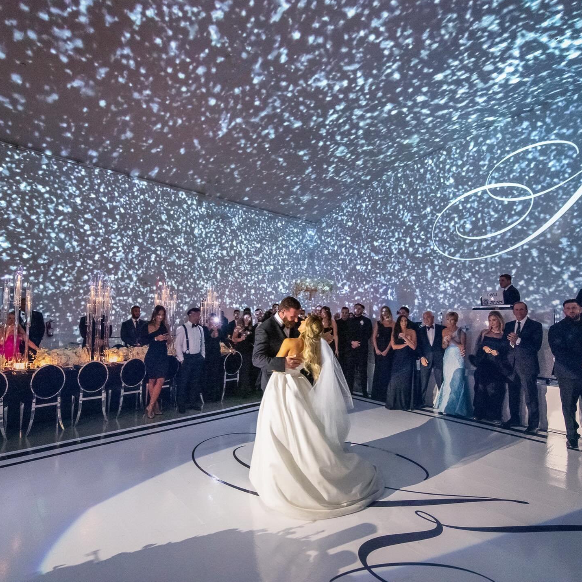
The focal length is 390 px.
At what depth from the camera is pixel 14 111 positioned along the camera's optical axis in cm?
565

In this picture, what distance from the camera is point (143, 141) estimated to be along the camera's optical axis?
657cm

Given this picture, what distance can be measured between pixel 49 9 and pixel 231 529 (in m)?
5.05

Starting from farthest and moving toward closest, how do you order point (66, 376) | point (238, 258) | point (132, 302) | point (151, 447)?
point (238, 258)
point (132, 302)
point (66, 376)
point (151, 447)

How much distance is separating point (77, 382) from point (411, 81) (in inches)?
232

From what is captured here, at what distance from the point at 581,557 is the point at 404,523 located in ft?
3.02

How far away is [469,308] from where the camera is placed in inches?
277

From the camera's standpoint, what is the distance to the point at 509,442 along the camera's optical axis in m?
4.06

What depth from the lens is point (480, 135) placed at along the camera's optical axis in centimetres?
708

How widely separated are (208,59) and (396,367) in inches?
185

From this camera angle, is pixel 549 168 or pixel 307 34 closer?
pixel 307 34

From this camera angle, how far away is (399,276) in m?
8.28

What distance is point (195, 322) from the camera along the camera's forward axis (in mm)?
5129

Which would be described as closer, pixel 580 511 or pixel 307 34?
pixel 580 511

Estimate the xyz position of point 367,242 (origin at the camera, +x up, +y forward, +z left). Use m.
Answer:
(1.13, 9.05, -1.78)

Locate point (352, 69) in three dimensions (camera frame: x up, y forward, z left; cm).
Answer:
(294, 517, -81)

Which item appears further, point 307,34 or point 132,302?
point 132,302

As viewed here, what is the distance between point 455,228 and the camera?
24.0 ft

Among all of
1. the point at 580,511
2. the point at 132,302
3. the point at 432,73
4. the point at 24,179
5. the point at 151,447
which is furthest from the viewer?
the point at 132,302

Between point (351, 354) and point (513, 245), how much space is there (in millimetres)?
3292

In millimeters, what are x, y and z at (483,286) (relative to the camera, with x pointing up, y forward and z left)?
(72, 6921, -3414)

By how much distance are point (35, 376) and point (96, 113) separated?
12.6 ft

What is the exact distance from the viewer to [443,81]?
5578mm
